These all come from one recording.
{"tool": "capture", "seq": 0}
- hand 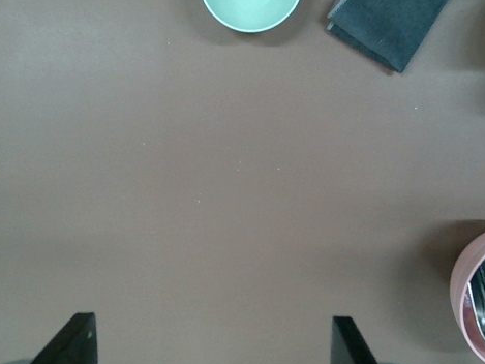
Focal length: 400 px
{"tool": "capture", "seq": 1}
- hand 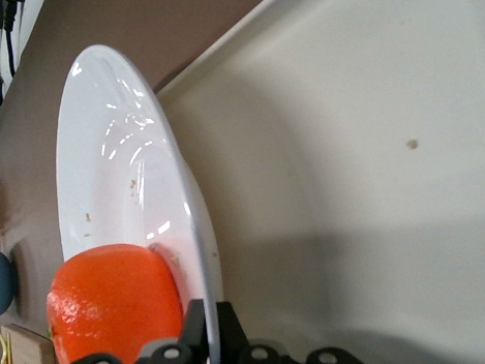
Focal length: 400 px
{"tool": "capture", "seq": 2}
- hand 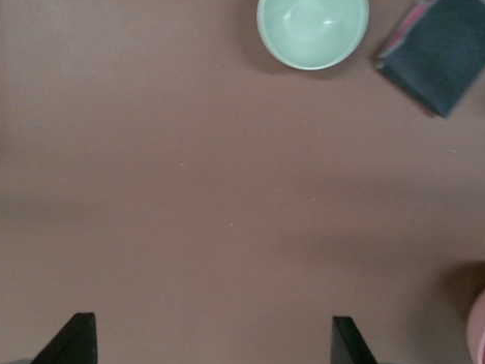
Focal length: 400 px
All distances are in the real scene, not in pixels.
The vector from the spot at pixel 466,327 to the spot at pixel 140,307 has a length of 0.490 metres.
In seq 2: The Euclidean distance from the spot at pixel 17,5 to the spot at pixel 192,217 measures 0.353 metres.
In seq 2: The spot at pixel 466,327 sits 0.598 metres from the camera.
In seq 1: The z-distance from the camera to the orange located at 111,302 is 0.189 metres.
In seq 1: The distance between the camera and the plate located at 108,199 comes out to 0.265 metres.
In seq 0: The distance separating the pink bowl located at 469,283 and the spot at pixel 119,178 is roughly 0.483 metres.
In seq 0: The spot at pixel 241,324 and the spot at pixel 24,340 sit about 0.333 metres from each other.
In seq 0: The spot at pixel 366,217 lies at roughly 0.555 metres from the camera.
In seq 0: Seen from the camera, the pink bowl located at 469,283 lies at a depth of 0.511 metres.
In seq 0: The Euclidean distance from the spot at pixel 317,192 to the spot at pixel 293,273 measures 0.123 metres.
